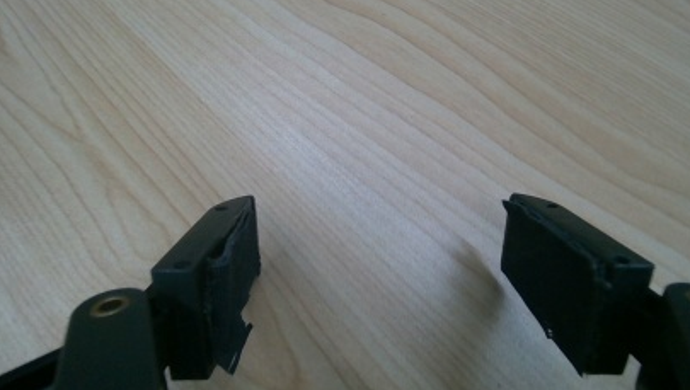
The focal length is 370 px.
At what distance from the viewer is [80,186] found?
0.383 ft

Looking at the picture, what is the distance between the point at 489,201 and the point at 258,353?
0.084 metres

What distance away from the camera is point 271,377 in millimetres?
97

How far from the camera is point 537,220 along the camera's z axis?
0.257 feet

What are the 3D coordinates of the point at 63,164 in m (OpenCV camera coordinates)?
(-0.091, -0.010, 0.120)

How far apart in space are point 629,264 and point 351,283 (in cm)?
6.7

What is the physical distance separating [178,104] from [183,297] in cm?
9.1

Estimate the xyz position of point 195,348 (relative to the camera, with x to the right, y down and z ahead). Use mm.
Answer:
(-26, 27, 65)

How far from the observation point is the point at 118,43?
0.142 meters

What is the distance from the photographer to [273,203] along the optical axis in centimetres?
11.7

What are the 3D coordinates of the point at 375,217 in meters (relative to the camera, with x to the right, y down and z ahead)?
(0.010, 0.007, 0.117)

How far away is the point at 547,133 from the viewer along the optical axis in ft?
0.441

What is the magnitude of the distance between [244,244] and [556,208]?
6.9 cm

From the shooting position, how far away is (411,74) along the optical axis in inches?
5.64

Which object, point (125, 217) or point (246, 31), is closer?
point (125, 217)

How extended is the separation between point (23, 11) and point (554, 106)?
21.1 cm

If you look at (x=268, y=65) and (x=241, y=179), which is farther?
(x=268, y=65)

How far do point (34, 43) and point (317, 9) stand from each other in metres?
0.109

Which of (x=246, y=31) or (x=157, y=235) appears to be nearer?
(x=157, y=235)

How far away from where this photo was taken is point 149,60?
0.458 ft

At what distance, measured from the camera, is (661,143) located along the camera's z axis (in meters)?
0.135
